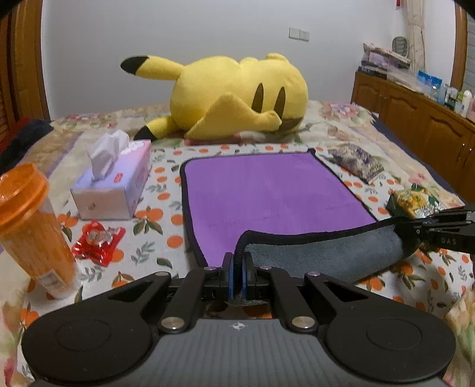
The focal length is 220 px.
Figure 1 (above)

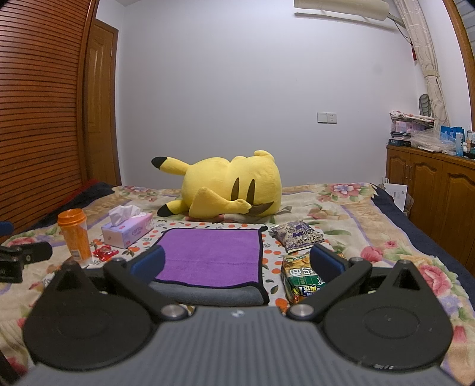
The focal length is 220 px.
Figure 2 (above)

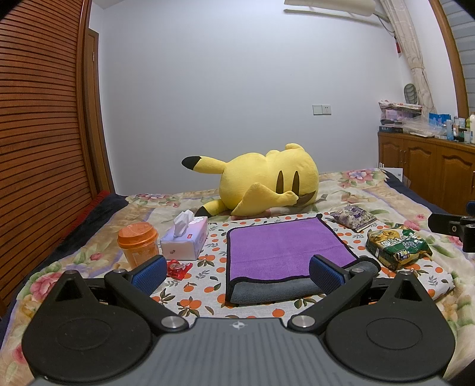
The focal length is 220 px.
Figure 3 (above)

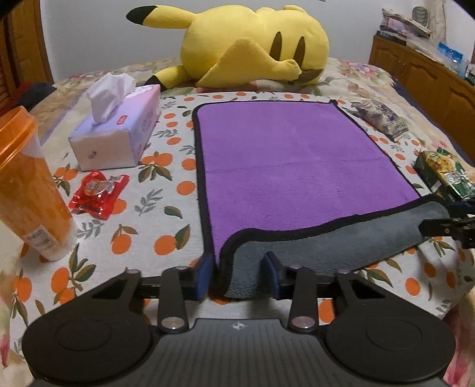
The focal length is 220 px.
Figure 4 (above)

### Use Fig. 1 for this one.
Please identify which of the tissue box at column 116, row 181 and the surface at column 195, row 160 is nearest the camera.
the tissue box at column 116, row 181

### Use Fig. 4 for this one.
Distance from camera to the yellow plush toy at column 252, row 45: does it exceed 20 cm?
yes

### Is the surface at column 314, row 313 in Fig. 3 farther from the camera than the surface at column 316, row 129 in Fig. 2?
no

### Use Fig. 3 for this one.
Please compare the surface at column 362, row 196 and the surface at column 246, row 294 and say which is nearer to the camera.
the surface at column 246, row 294

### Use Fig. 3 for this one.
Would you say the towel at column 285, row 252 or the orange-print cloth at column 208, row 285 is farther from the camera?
the towel

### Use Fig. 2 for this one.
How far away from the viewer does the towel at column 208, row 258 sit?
approximately 51.2 cm

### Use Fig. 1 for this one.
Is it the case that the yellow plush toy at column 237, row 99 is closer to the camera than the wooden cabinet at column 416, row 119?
yes

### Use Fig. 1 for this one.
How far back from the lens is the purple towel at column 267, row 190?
approximately 35.7 cm

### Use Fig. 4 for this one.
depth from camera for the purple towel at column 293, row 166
approximately 25.8 cm

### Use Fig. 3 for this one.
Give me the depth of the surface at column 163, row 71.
approximately 158.8 cm

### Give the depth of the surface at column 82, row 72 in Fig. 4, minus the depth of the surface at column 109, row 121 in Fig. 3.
-60.3 cm

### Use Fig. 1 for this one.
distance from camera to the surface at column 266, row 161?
approximately 44.0 cm

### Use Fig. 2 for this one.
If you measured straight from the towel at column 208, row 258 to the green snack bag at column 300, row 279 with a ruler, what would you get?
approximately 23.7 cm

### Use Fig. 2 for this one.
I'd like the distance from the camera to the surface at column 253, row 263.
approximately 48.6 cm

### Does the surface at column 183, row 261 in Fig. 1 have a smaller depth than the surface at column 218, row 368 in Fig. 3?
no

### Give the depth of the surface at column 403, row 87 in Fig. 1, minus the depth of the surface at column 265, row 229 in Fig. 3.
40.2 cm

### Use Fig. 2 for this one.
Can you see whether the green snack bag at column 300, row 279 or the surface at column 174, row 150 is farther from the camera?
the surface at column 174, row 150

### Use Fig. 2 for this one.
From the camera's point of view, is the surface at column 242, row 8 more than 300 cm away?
no

